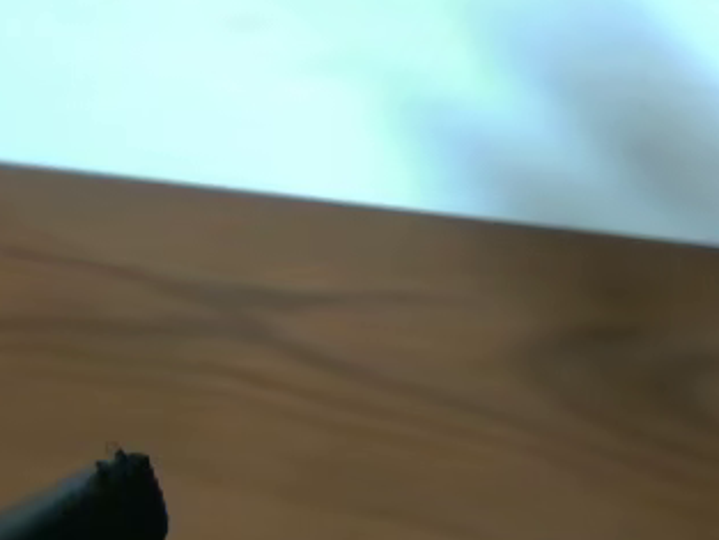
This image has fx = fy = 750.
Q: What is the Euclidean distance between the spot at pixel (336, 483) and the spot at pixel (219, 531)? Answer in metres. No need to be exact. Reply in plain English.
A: Straight line: 0.07 m.
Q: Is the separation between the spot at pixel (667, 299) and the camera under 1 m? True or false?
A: True
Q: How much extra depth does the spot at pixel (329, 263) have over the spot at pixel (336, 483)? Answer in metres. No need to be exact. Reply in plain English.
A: I'd say 0.08 m.
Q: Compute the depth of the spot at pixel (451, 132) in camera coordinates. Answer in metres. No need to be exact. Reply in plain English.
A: 0.44 m from the camera.
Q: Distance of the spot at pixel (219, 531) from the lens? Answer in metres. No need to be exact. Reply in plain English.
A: It's roughly 0.46 m from the lens.
